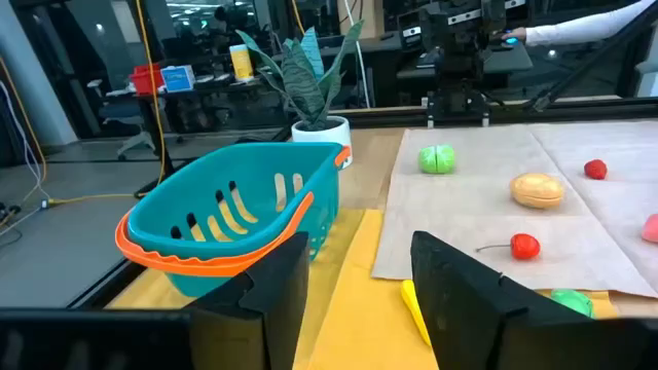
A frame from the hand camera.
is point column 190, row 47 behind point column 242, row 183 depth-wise yes
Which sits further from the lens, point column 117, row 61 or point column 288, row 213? point column 117, row 61
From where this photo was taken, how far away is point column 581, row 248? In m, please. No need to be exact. 0.3 m
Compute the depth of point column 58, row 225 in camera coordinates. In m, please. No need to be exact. 2.4 m
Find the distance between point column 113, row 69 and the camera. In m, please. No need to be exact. 3.6 m
